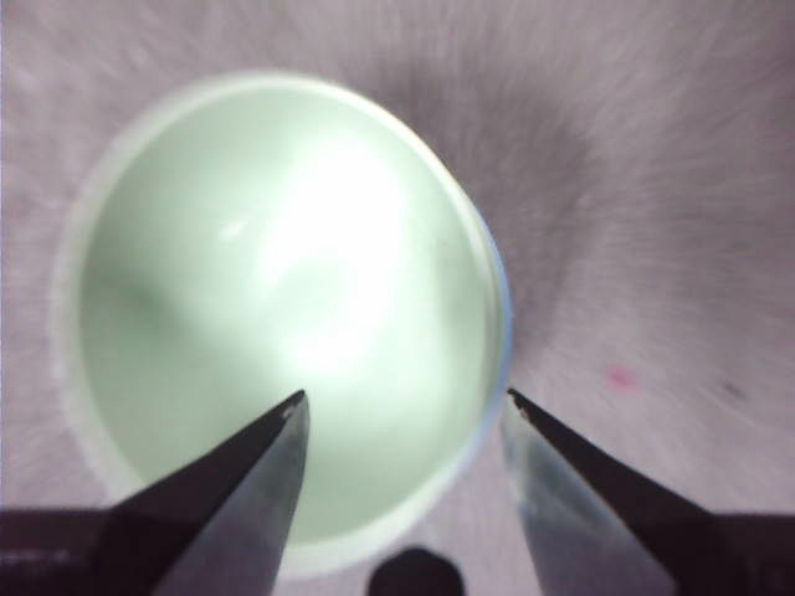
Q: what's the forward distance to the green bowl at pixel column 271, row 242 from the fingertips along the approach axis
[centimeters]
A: Estimated 10.0 centimeters.
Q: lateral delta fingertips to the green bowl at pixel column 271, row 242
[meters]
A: Probably 0.054 meters left.
